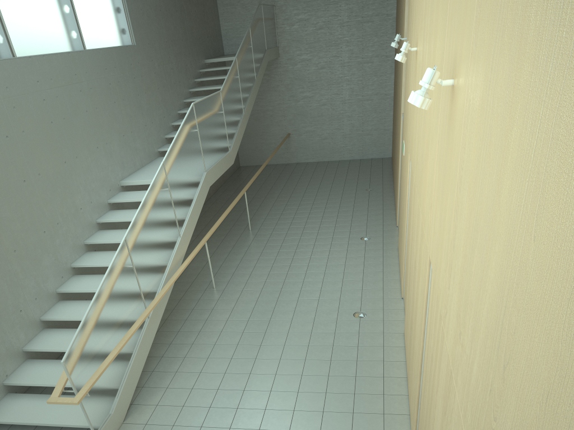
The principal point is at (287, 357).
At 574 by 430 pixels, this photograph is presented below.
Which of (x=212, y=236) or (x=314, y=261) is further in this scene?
(x=212, y=236)

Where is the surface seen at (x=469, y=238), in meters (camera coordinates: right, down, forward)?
(0.73, -0.47, 1.90)

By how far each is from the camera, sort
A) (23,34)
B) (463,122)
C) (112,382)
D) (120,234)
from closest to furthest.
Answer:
(463,122), (112,382), (23,34), (120,234)

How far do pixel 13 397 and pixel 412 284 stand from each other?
4.76m

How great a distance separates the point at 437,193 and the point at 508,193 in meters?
1.75

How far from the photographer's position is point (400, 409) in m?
5.09

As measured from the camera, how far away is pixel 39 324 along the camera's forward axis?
623 cm

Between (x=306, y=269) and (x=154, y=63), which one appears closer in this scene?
(x=306, y=269)

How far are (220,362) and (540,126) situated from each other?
5.29m

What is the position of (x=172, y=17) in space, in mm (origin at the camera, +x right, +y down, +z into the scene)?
(-2413, -7173, 10026)

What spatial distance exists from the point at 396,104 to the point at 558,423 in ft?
39.8

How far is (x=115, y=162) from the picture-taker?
314 inches

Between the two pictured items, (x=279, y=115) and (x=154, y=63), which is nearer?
(x=154, y=63)

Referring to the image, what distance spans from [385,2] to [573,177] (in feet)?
47.2

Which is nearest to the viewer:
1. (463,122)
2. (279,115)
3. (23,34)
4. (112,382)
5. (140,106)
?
(463,122)

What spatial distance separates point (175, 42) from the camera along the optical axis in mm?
10215

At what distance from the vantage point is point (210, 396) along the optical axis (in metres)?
5.57

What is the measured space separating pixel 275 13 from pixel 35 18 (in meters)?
8.64

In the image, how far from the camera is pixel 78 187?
6.98m

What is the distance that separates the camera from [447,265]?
8.22 feet

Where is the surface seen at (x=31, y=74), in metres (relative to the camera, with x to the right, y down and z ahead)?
(-3.23, -3.58, 6.02)

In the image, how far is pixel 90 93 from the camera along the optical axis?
7.25m

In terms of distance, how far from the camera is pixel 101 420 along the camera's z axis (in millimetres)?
4945
